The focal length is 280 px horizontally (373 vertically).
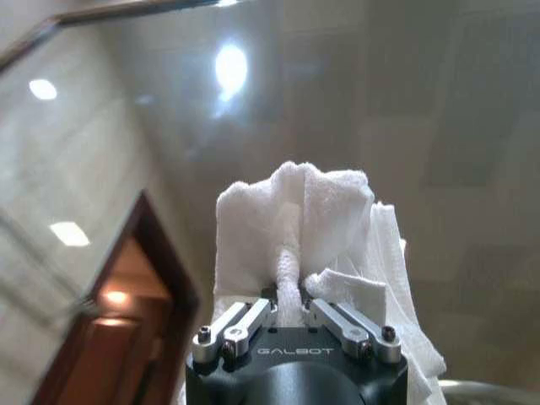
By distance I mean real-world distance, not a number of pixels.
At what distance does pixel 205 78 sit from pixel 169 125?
276 mm

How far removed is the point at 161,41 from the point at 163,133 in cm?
33.3

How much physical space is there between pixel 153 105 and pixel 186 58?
25.5 centimetres

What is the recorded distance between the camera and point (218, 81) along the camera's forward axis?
3.578 feet

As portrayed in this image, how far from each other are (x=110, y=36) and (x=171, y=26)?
271 millimetres

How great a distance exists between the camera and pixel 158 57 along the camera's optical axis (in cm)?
107.5

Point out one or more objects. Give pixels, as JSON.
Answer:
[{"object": "mirror", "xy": [253, 101]}]

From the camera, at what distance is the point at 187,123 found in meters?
1.222

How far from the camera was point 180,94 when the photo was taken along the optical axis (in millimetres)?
1150

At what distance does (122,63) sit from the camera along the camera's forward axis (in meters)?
1.114

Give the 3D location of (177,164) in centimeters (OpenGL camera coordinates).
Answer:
(-47.9, 15.6, -136.9)

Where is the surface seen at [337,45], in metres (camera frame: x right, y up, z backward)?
(0.221, 0.416, -0.944)

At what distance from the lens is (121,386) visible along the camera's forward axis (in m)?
1.133

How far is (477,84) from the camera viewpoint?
939 mm

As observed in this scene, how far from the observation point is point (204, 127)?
1224mm
